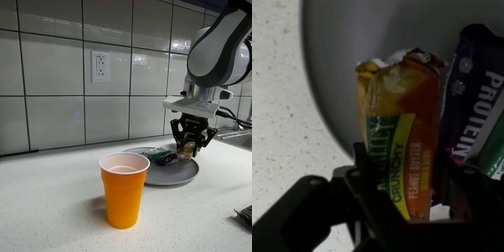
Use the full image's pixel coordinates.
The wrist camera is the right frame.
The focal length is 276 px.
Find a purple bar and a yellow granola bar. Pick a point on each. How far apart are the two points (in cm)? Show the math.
Purple bar: at (476, 91), depth ≈ 17.1 cm
Yellow granola bar: at (404, 137), depth ≈ 13.8 cm
Gap in the image plane ≈ 5.8 cm
Depth gap = 17.1 - 13.8 = 3.3 cm
Distance = √(gap in the image plane² + depth gap²) = √(5.8² + 3.3²) = 6.7 cm
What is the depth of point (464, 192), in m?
0.104
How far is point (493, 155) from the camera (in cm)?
20.1
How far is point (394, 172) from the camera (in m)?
0.144
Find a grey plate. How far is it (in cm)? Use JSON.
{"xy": [336, 79], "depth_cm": 18.4}
